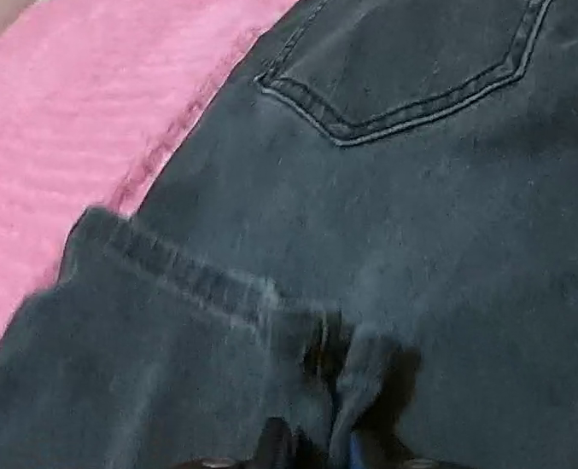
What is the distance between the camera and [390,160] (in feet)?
0.656

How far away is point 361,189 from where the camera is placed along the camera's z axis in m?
0.198

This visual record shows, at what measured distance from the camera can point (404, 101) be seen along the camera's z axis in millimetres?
219

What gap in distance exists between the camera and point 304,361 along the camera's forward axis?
0.149 m
